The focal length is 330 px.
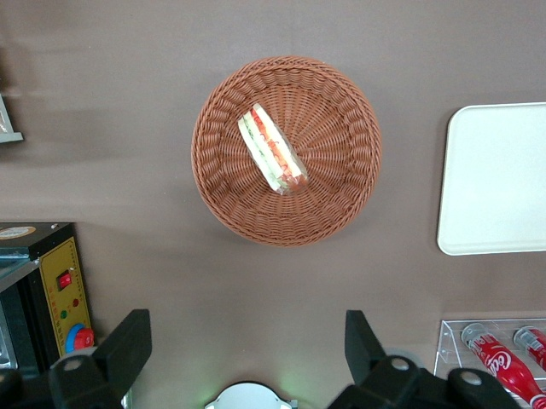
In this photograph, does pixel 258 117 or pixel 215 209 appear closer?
pixel 258 117

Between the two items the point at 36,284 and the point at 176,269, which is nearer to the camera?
the point at 36,284

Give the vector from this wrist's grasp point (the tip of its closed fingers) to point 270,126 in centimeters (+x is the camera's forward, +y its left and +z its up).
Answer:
(31.7, -0.6, 17.2)

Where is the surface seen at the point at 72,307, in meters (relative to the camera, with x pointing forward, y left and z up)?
(0.585, 0.362, -0.175)

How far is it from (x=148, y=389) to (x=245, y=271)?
355mm

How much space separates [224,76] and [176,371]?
0.592 m

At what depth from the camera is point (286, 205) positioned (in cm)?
57.8

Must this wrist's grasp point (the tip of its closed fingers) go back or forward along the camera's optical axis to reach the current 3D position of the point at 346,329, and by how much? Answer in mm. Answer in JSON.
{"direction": "back", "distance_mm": 20}

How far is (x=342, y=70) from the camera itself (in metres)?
0.527

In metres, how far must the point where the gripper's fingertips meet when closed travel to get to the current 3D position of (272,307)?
0.506

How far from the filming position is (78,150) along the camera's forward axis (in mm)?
561

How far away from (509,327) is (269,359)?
490 millimetres

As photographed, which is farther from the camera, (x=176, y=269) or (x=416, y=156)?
(x=176, y=269)

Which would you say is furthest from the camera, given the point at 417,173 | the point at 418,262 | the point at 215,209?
the point at 418,262

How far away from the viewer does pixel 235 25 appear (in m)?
0.509

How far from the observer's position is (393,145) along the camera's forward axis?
0.561 m

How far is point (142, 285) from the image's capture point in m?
0.634

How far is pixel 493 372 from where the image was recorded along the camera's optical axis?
587 mm

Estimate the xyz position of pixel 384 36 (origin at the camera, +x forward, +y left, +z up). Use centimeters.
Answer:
(51.4, -17.0, 27.0)

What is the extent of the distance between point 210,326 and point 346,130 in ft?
1.498

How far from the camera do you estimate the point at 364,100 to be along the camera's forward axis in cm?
48.4

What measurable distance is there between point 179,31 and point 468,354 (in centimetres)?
81.4

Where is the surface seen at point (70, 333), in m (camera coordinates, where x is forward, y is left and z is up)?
(0.579, 0.361, -0.220)

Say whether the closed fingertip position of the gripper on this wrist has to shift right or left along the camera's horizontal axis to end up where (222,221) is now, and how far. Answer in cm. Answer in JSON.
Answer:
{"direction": "left", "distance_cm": 7.5}

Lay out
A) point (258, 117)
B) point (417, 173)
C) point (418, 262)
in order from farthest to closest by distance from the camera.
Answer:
point (418, 262) > point (417, 173) > point (258, 117)

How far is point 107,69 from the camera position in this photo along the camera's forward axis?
0.525 meters

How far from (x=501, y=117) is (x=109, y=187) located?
2.225 ft
